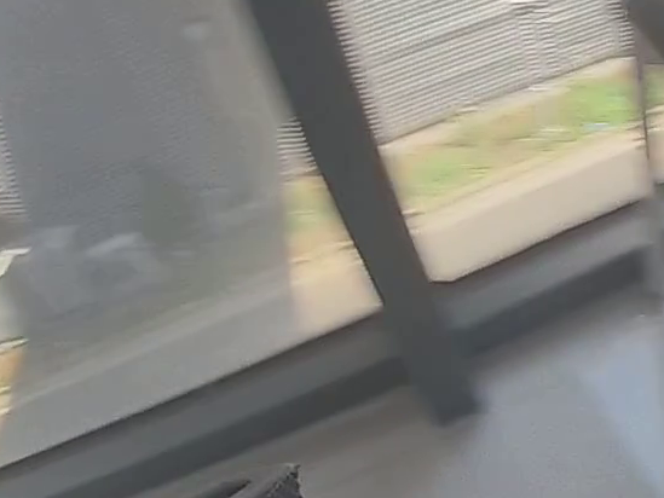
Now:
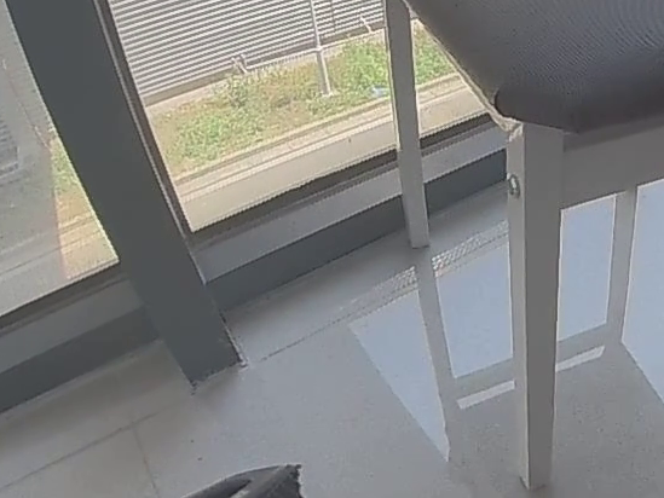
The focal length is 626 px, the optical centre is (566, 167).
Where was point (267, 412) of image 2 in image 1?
[506, 457]
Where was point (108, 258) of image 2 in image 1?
[368, 305]
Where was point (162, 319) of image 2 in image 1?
[416, 366]
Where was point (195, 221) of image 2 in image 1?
[444, 269]
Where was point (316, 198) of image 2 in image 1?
[554, 242]
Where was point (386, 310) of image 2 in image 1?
[622, 357]
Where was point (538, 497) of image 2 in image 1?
out of view
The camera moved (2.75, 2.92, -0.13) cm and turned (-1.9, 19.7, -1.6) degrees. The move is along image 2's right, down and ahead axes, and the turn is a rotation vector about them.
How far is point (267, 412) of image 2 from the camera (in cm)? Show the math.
Same point in image 1: (506, 457)
Lens distortion: too large to triangulate
Estimated depth: about 61.2 cm
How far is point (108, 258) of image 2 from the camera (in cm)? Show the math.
Same point in image 1: (368, 305)
Lens distortion: too large to triangulate
Estimated depth: about 66.3 cm
